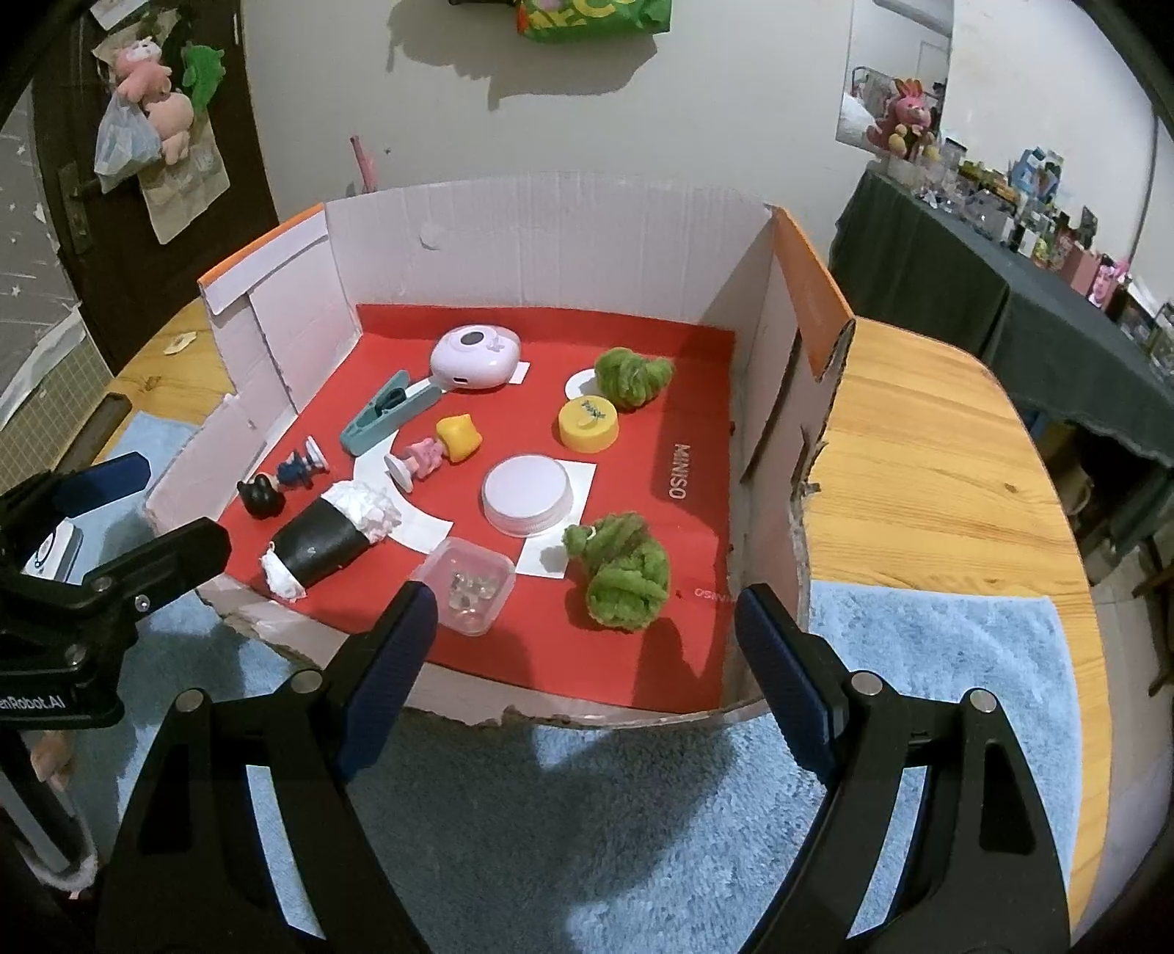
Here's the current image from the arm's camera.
foreground pick, the blue towel vs the white round lid: blue towel
the white round lid real width (cm): 4.0
the yellow round cap span across (cm): 3.0
the teal clip distance from lens (cm): 22.7
closer to camera (the pink-and-yellow figurine @ <434, 452> vs the lilac rounded gadget): pink-and-yellow figurine
estimated 3D distance, the black-headed figurine @ <263, 497> to the yellow round cap @ <588, 424> (cm): 16.8
the black-headed figurine @ <263, 497> depth estimate (cm): 18.2
